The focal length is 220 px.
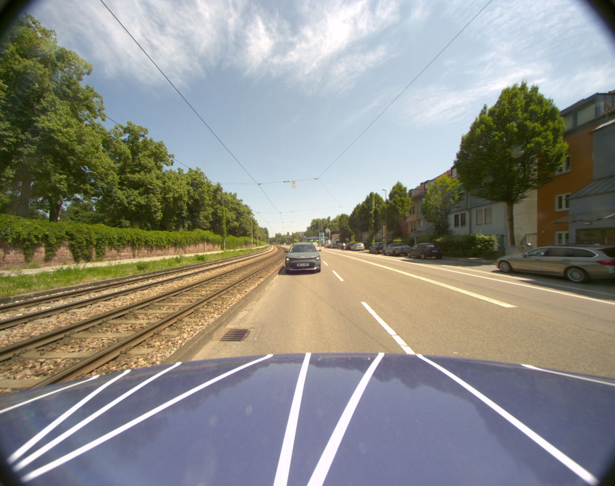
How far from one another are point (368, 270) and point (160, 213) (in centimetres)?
2486

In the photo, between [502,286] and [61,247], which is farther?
[61,247]

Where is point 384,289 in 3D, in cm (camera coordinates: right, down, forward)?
(260, 151, 737)

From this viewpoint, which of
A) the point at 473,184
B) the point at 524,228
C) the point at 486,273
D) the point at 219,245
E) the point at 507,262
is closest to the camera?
the point at 507,262

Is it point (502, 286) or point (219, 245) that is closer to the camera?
point (502, 286)

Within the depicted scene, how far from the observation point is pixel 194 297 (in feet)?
22.7

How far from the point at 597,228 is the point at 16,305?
2466cm

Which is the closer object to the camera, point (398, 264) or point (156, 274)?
point (156, 274)

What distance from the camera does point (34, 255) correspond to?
490 inches

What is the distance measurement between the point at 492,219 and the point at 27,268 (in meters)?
34.9

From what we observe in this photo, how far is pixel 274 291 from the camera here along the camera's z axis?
24.9 feet

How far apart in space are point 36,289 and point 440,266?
66.1ft

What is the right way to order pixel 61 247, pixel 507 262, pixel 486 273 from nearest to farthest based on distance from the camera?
1. pixel 507 262
2. pixel 486 273
3. pixel 61 247

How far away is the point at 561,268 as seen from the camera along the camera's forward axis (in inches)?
349

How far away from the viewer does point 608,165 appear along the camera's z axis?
1242 cm

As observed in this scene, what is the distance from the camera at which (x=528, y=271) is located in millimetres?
10154

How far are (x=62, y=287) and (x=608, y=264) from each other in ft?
62.2

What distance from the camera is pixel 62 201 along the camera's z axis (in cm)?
1532

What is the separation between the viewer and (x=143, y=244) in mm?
21033

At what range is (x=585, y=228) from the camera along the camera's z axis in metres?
12.4

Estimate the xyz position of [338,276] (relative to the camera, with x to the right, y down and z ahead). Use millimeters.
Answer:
(1449, 1498, 10422)

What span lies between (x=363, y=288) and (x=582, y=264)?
8.57 metres

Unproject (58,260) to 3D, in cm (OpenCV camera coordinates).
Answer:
(-1597, 96, 1381)
